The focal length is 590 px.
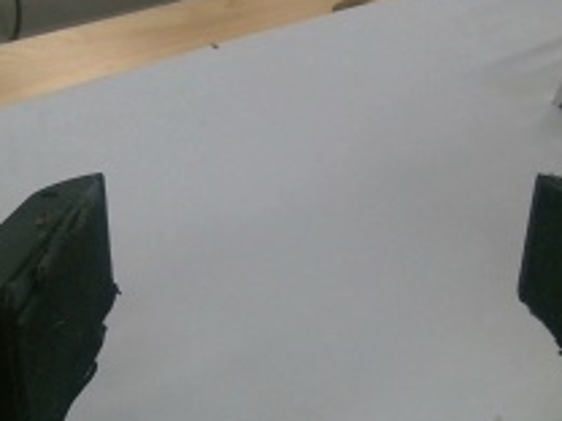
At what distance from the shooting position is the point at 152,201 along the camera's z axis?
293mm

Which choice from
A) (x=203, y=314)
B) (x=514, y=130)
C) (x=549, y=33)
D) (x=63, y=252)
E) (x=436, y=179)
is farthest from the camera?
(x=549, y=33)

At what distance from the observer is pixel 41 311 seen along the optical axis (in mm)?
70

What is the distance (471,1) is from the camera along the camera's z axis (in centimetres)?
47.1

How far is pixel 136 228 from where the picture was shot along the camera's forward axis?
0.920 feet

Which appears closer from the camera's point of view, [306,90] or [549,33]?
[306,90]

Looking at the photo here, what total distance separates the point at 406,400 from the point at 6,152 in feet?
0.775

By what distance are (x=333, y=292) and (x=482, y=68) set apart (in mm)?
224

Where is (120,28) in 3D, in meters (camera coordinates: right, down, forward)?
(-0.124, -0.140, 0.443)

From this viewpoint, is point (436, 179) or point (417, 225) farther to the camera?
point (436, 179)

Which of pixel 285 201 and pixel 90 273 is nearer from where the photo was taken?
pixel 90 273

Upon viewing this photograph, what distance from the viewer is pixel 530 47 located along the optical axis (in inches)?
16.91

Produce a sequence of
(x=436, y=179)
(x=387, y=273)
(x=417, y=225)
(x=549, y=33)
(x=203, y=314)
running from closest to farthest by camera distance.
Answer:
(x=203, y=314) → (x=387, y=273) → (x=417, y=225) → (x=436, y=179) → (x=549, y=33)

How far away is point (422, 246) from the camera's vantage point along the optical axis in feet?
0.946

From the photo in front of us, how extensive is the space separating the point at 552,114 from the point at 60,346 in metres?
0.367

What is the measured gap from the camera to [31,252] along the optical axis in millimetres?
71

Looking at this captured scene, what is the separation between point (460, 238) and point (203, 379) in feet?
0.475

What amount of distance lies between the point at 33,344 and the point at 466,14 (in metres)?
0.454

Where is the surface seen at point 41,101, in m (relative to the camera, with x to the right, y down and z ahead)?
(-0.142, -0.065, 0.341)

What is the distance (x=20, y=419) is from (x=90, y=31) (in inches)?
16.46

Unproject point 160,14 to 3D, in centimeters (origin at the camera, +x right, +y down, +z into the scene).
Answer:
(-9.6, -15.6, 46.0)

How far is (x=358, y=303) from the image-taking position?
0.858ft

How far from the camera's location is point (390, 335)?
0.252 metres
